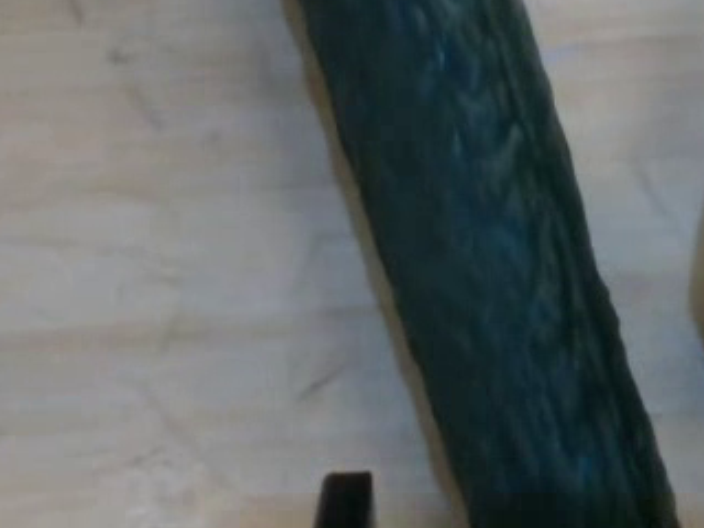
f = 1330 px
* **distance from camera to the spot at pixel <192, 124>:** 27.0 centimeters
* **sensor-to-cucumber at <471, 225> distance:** 21.9 centimeters
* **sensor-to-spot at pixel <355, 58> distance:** 23.2 centimeters
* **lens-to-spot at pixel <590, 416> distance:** 21.2 centimeters
